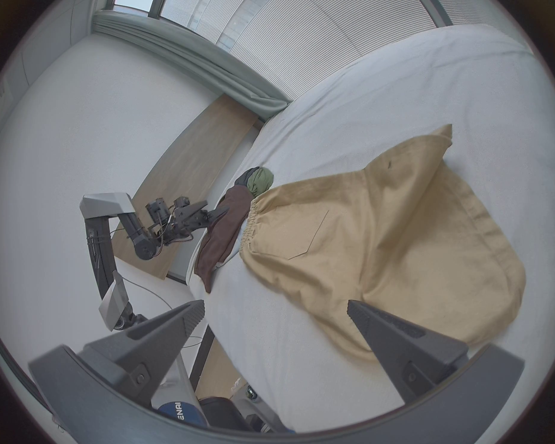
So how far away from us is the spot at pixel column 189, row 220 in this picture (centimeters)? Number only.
35.0

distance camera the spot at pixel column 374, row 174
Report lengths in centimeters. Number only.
18.6

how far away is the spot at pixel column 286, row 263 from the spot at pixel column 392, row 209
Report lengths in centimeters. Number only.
15.0

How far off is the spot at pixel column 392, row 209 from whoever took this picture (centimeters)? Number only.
14.2

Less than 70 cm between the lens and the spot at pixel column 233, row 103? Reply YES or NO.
NO

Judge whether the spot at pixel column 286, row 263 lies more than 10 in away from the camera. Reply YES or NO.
NO

